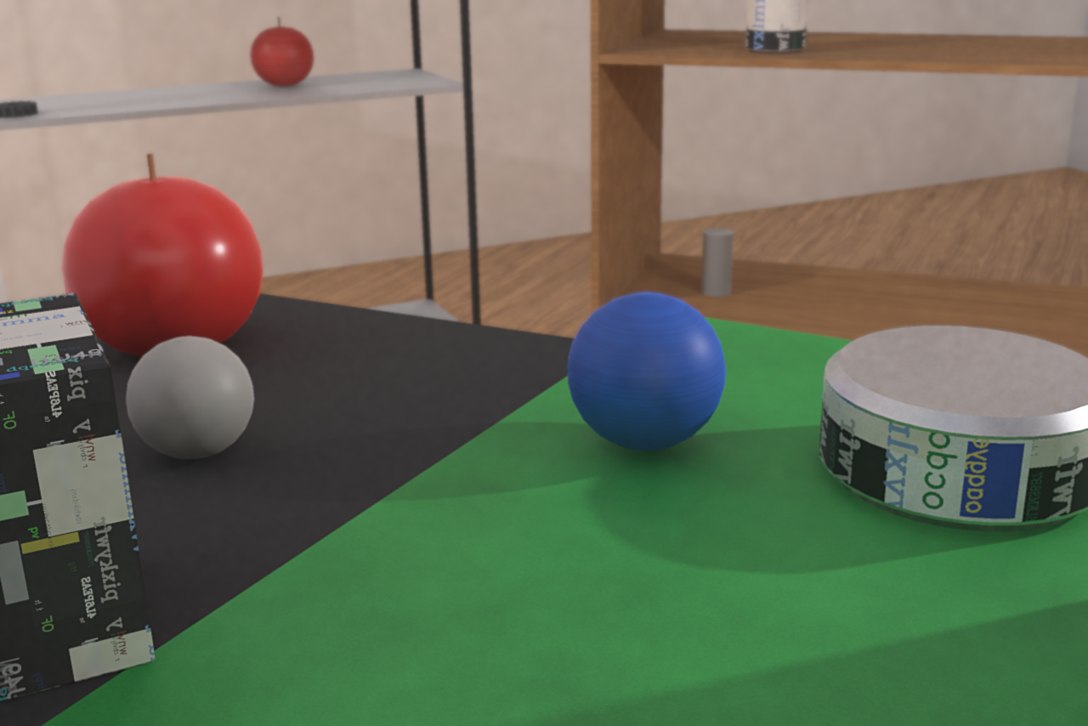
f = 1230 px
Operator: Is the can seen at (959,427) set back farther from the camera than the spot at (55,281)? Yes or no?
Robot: no
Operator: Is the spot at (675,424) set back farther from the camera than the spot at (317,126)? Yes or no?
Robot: no
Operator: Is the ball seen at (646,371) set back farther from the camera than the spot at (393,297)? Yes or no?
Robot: no
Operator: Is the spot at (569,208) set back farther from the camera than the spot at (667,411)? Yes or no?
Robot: yes
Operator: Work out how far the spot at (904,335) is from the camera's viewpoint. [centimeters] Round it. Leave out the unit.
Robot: 40
